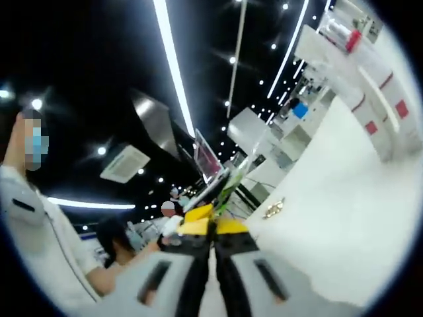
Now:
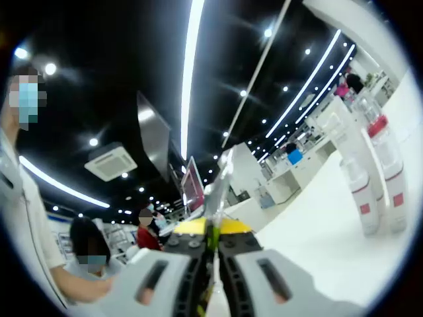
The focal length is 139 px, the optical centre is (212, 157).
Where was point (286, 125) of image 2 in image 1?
[285, 82]
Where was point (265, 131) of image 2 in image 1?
[265, 92]
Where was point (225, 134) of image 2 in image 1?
[226, 104]
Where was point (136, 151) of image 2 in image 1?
[145, 144]
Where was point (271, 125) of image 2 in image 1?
[270, 85]
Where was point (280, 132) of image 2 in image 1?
[280, 90]
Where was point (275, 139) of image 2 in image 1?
[277, 98]
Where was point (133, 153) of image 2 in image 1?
[143, 147]
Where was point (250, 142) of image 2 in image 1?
[253, 106]
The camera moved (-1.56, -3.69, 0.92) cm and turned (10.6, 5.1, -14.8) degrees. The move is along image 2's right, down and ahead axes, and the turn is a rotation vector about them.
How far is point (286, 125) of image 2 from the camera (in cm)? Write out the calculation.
In image 1: (285, 82)
Lens distortion: too large to triangulate
Depth ≈ 520.2 cm
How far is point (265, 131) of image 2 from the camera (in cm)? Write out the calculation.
In image 1: (265, 92)
Lens distortion: too large to triangulate
Depth ≈ 530.4 cm
